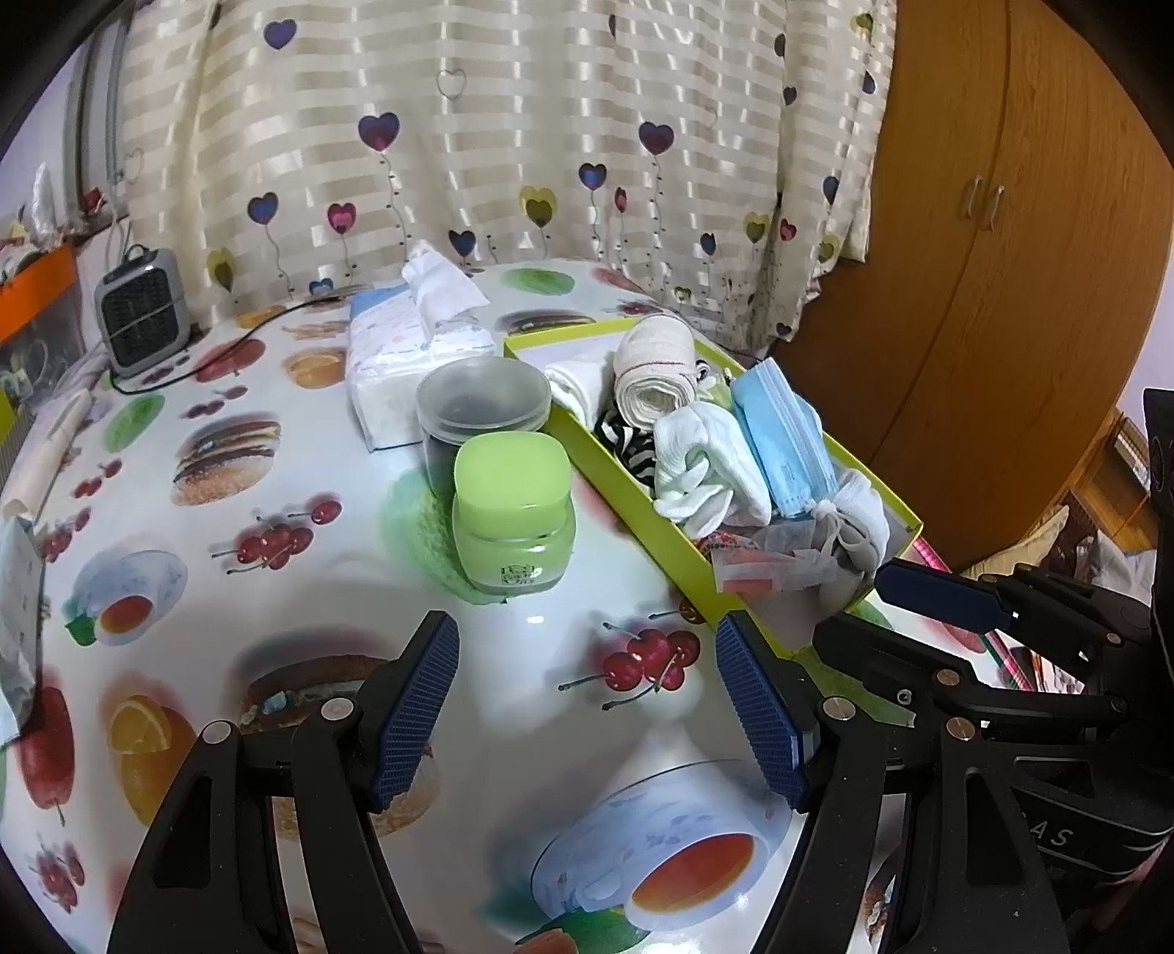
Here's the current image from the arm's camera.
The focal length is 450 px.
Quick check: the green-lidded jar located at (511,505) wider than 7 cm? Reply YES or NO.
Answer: NO.
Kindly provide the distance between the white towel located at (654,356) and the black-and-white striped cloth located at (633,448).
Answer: 5.2 cm.
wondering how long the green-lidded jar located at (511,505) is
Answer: 7.2 cm.
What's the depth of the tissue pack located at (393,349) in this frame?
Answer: 23.0 cm.
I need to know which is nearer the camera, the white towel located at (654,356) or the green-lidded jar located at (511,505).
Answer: The green-lidded jar.
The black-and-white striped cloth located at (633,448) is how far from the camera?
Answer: 24.4 cm.
